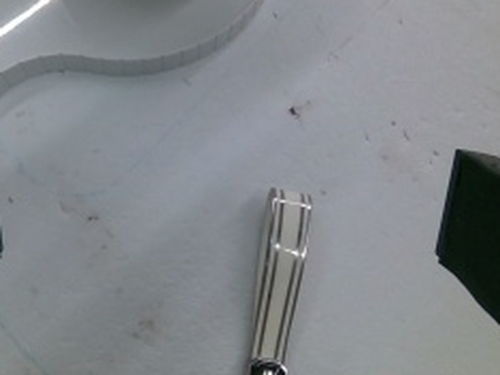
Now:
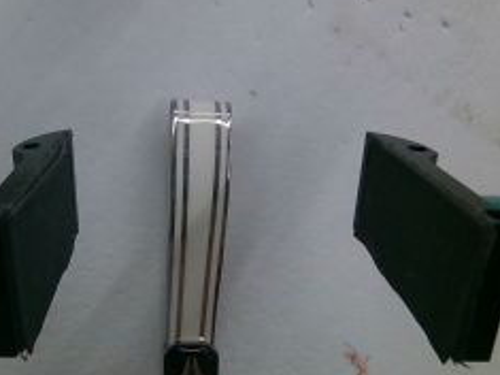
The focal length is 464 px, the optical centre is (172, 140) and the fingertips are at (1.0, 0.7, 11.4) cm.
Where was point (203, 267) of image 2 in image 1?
[282, 306]
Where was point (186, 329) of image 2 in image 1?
[265, 350]
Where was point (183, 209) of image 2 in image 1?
[274, 260]
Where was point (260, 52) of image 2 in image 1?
[330, 165]
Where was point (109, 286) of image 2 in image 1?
[212, 311]
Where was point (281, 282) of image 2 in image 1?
[335, 330]
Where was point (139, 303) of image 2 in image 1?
[231, 327]
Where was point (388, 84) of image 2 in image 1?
[419, 199]
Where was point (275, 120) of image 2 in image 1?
[337, 213]
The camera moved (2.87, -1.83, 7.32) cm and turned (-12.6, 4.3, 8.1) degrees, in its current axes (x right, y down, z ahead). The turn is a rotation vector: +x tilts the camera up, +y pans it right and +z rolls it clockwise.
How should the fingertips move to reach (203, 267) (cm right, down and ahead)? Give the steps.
Same point in image 1: (282, 306)
Lens distortion: small
With the camera's turn undone = (282, 306) rotated by (12.6, -4.3, -8.1) degrees = (255, 183)
Shift in y = 183 − 267 = -84 px
Pixels from centre = 183 − 140 = 43 px
Depth = (focal length × move down − pixels from centre × move ahead) / shift = (464 × (-1.83) − 43 × 7.32) / (-84) = (-849.12 − 314.76) / (-84) = -1163.88 / (-84) = 13.9 cm
Right of the camera = (x − centre x) × depth / focal length = (203 − 172) × 13.9 / 464 = 0.9 cm
Down from the camera = (y − centre y) × depth / focal length = (267 − 140) × 13.9 / 464 = 3.8 cm
From the fingertips = (right, down, depth) − fingertips = (0.9, 3.8, 13.9) − (1.0, 0.7, 11.4) = (-0.1, 3.1, 2.5) cm
Would closing now pinch that exact spot? no
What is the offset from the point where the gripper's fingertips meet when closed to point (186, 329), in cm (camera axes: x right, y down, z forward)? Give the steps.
Same point in image 1: (265, 350)
Lens distortion: small
With the camera's turn undone = (265, 350) rotated by (12.6, -4.3, -8.1) degrees = (244, 224)
Shift in y = 224 − 329 = -105 px
Pixels from centre = 224 − 140 = 84 px
Depth = (focal length × move down − pixels from centre × move ahead) / shift = (464 × (-1.83) − 84 × 7.32) / (-105) = (-849.12 − 614.88) / (-105) = -1464 / (-105) = 13.9 cm
Right of the camera = (x − centre x) × depth / focal length = (186 − 172) × 13.9 / 464 = 0.4 cm
Down from the camera = (y − centre y) × depth / focal length = (329 − 140) × 13.9 / 464 = 5.7 cm
From the fingertips = (right, down, depth) − fingertips = (0.4, 5.7, 13.9) − (1.0, 0.7, 11.4) = (-0.6, 5.0, 2.5) cm
Would closing now pinch that exact spot? no
